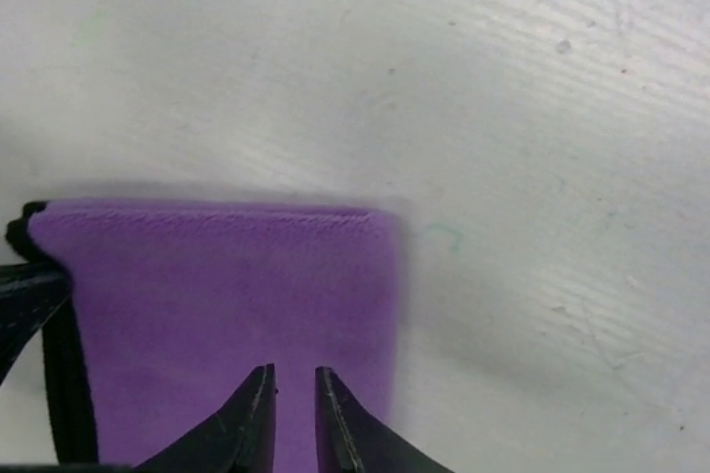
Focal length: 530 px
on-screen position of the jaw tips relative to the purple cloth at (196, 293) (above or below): below
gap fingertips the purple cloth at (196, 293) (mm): 69
